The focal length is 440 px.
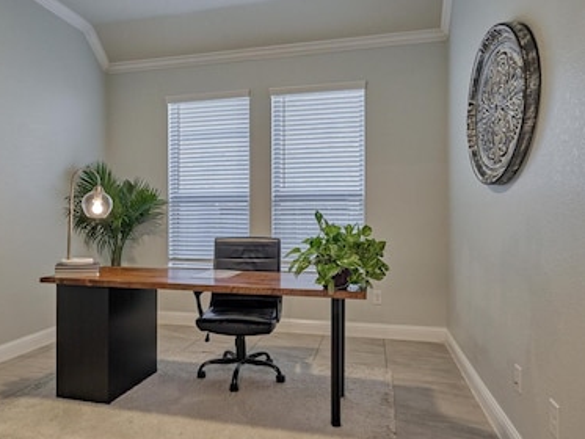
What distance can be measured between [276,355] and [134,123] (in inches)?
112

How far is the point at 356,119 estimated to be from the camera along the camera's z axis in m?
4.19

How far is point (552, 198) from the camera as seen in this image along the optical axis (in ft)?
5.71

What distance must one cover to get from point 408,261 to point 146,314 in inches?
93.7

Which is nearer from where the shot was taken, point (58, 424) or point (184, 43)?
point (58, 424)

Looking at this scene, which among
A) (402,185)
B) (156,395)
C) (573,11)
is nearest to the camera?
(573,11)

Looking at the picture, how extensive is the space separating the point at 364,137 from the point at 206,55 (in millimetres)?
1782

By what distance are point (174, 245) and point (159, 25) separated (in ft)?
7.18

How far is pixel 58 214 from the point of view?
3829 mm

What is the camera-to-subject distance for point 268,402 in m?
2.62

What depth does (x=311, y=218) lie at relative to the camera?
4.26 metres

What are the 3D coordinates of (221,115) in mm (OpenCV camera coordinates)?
(-736, -1059, 4408)

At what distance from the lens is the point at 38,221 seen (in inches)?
141

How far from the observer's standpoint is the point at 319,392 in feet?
9.15

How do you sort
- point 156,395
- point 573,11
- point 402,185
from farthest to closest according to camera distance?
point 402,185 → point 156,395 → point 573,11

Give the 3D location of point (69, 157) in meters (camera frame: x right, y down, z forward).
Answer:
(-2.13, -0.59, 3.98)

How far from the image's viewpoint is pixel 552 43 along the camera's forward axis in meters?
1.78

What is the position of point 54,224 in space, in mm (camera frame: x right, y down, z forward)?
(-2162, 51, 3770)

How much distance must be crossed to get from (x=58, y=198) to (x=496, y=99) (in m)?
3.54

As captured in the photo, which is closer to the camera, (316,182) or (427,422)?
(427,422)

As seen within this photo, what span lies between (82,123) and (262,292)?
9.97 feet

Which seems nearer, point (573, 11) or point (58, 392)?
point (573, 11)

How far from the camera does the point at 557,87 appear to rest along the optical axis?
1.74m
